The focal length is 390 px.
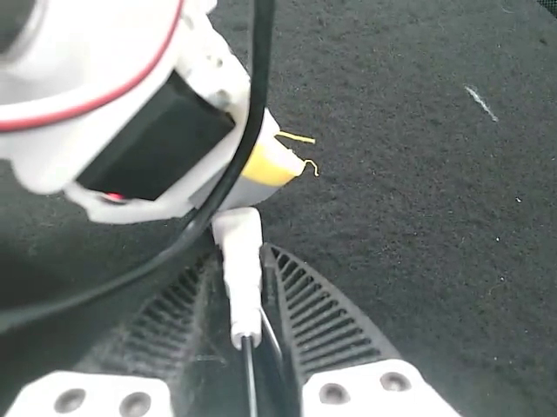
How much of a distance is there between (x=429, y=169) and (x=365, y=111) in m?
0.055

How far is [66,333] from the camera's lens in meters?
0.158

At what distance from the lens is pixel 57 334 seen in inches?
6.19

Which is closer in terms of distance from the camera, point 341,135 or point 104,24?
point 104,24

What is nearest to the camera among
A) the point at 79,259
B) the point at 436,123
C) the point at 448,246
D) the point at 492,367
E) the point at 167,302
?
the point at 167,302

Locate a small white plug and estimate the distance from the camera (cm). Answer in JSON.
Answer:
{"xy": [237, 228], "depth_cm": 12.5}

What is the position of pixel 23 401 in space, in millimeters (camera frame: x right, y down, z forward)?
(-44, 35, 69)

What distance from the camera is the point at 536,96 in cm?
31.6

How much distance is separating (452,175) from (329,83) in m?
0.099

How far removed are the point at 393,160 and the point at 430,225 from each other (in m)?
0.046

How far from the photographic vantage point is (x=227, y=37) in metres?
0.257

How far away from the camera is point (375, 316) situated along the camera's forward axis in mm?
192

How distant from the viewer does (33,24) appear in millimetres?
71

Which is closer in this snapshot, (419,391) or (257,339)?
(419,391)

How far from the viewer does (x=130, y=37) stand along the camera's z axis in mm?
75

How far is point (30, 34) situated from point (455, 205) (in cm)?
23.0

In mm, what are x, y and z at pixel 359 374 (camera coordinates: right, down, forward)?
(17, 33, 77)

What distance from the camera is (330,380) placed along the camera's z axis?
0.075m
